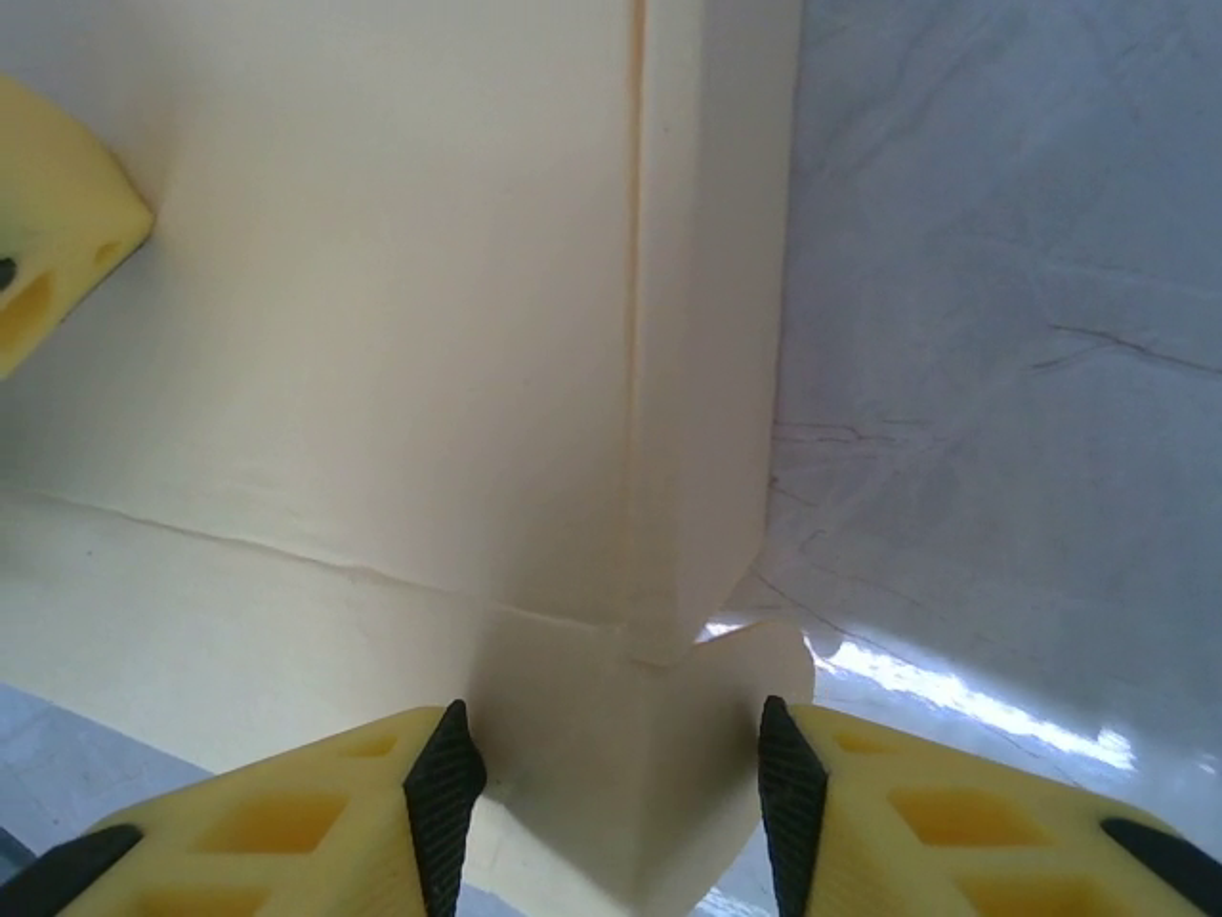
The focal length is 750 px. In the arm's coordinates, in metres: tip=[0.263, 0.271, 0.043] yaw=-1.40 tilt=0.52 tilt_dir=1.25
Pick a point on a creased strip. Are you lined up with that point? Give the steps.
Creased strip: at (707, 285)
Going straight down, the gripper lands at: (614, 744)
Error right in the image ~ 0.011 m
Error up in the image ~ 0.055 m
Image right, in the arm's axes = (cos(yaw), sin(yaw)) = (cos(-1.40), sin(-1.40)) = (0.170, -0.985)
Image up, in the arm's axes = (-sin(yaw), cos(yaw)) = (0.985, 0.170)
Move = error right * image right + error up * image up = 0.011 * (0.170, -0.985) + 0.055 * (0.985, 0.170) = (0.056, -0.001) m
Goal = tip + move = (0.263, 0.271) + (0.056, -0.001) = (0.319, 0.270) m
Distance to move = sqrt(0.056**2 + (-0.001)**2) = 0.056 m
Lined up (within 0.02 m)? 0.056 >= 0.02, so no
